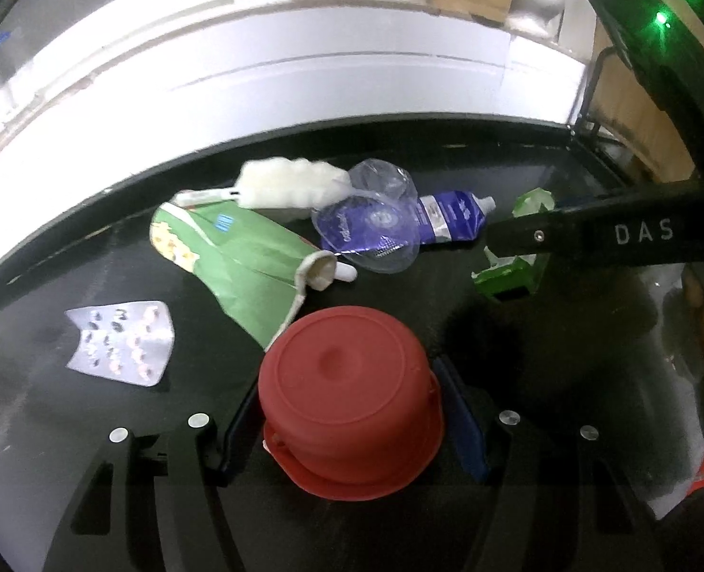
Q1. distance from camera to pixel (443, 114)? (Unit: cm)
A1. 29.1cm

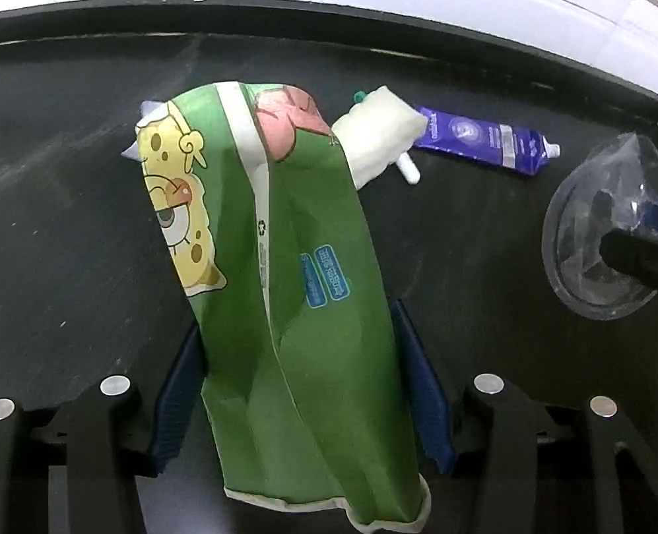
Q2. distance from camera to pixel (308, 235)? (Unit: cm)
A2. 10.0cm

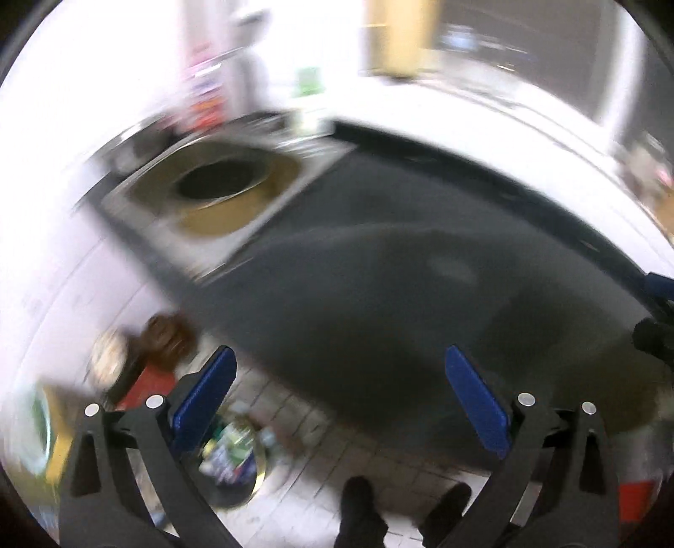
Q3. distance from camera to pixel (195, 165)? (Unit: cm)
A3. 57.4cm

